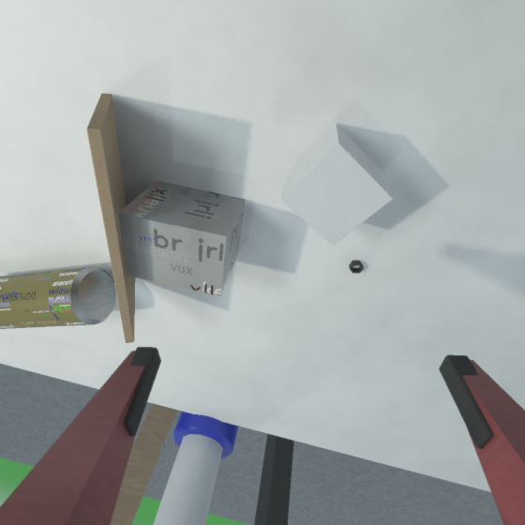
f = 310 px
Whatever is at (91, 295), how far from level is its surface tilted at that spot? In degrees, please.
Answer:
90
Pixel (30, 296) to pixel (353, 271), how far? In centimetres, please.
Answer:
27.6
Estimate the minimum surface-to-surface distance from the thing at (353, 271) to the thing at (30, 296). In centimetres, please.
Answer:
22.1
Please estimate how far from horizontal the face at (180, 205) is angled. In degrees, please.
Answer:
90
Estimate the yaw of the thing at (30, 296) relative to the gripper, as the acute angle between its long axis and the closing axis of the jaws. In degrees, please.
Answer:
13
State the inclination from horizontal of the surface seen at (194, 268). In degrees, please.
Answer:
0
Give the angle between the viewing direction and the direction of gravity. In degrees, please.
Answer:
37
